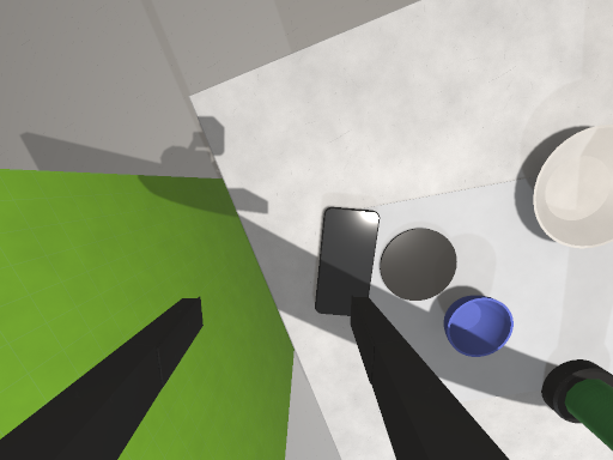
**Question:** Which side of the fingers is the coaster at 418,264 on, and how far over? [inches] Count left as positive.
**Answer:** -6.4

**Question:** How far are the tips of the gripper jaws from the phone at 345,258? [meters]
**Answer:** 0.220

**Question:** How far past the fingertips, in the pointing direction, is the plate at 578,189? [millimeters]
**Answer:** 202

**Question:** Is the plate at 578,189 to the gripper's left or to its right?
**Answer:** right

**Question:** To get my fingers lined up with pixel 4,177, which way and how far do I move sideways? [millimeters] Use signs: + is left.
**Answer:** 375

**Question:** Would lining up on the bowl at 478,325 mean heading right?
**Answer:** yes

